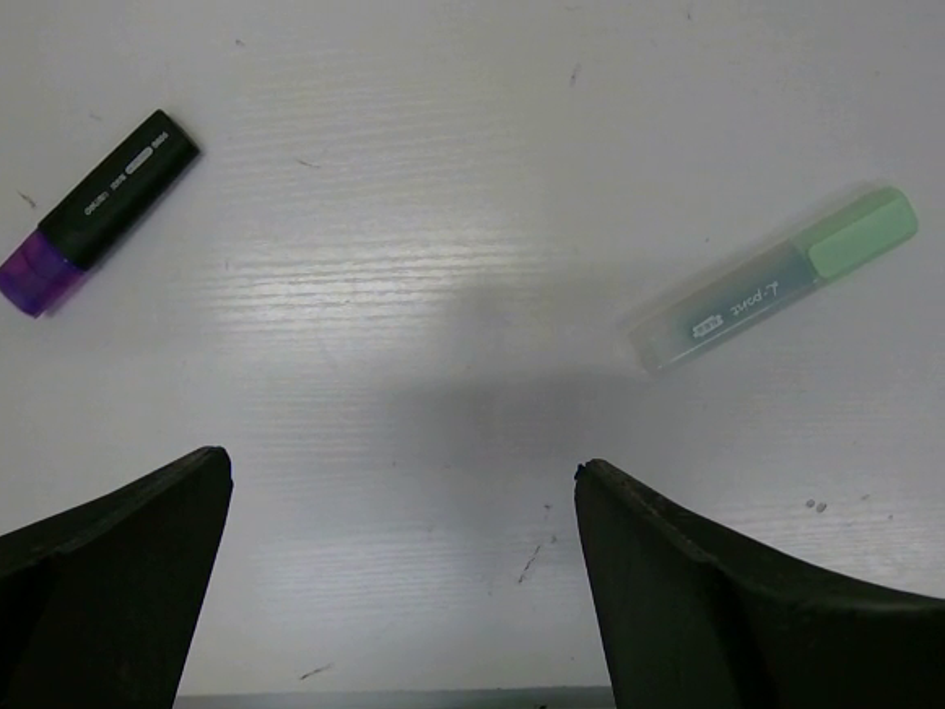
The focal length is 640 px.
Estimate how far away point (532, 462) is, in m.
0.283
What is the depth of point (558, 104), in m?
0.262
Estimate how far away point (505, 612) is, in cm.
29.4
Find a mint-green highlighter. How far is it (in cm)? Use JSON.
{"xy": [867, 228], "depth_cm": 25.0}
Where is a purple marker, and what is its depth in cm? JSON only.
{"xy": [72, 239], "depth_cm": 26.8}
